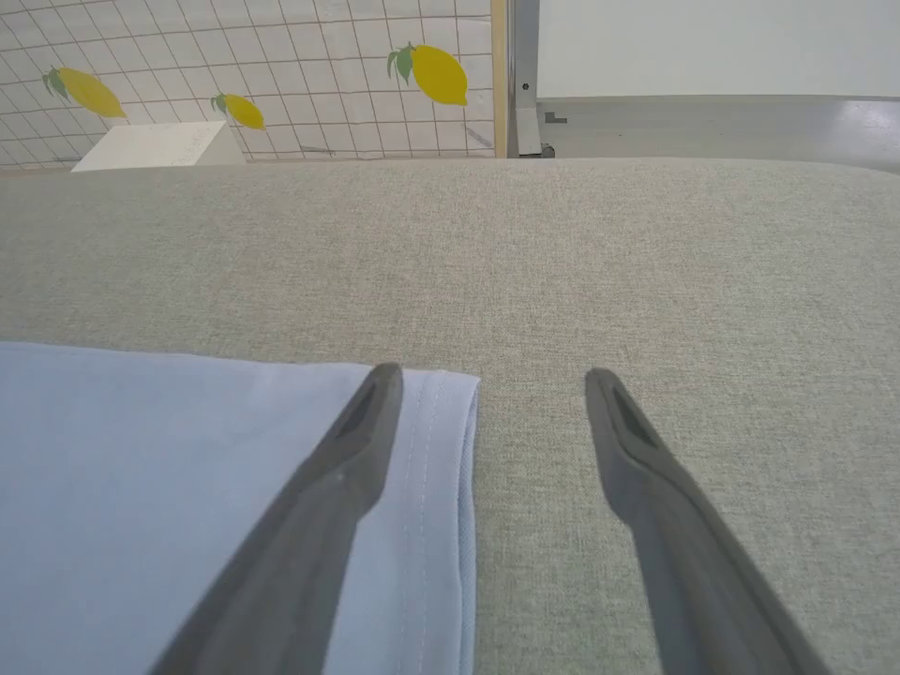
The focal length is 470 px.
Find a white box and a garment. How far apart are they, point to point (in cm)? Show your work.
White box: at (158, 145), depth ≈ 75.4 cm
Garment: at (110, 487), depth ≈ 16.6 cm
Difference in the image plane ≈ 54.1 cm
Depth difference = 75.4 − 16.6 = 58.8 cm
Distance = √(difference in the image plane² + depth difference²) = √(54.1² + 58.8²) = 79.9 cm
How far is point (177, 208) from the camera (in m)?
0.279
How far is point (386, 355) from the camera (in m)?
0.199
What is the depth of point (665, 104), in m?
0.913
